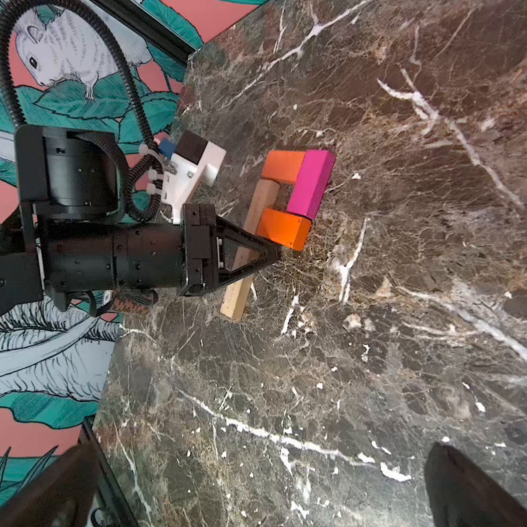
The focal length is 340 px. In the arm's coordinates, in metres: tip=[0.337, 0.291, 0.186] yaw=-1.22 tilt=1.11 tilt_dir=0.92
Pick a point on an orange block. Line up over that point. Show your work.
Orange block: pixel (284, 228)
Going straight down, the gripper lands at: (468, 440)
Error right in the image ~ -0.123 m
Error up in the image ~ 0.175 m
Image right, in the arm's axes = (cos(yaw), sin(yaw)) = (cos(-1.22), sin(-1.22)) = (0.344, -0.939)
Image up, in the arm's axes = (-sin(yaw), cos(yaw)) = (0.939, 0.344)
Move = error right * image right + error up * image up = -0.123 * (0.344, -0.939) + 0.175 * (0.939, 0.344) = (0.122, 0.176) m
New position = tip + move = (0.337, 0.291) + (0.122, 0.176) = (0.459, 0.467) m
Distance to move = sqrt(0.122**2 + 0.176**2) = 0.214 m
Lined up before moving (within 0.02 m)? 0.214 >= 0.02, so no
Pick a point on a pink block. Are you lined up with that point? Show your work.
Pink block: pixel (320, 159)
Going straight down, the gripper lands at: (468, 440)
Error right in the image ~ -0.073 m
Error up in the image ~ 0.224 m
Image right, in the arm's axes = (cos(yaw), sin(yaw)) = (cos(-1.22), sin(-1.22)) = (0.344, -0.939)
Image up, in the arm's axes = (-sin(yaw), cos(yaw)) = (0.939, 0.344)
Move = error right * image right + error up * image up = -0.073 * (0.344, -0.939) + 0.224 * (0.939, 0.344) = (0.185, 0.146) m
New position = tip + move = (0.337, 0.291) + (0.185, 0.146) = (0.522, 0.437) m
Distance to move = sqrt(0.185**2 + 0.146**2) = 0.236 m
Lined up (within 0.02 m)? 0.236 >= 0.02, so no
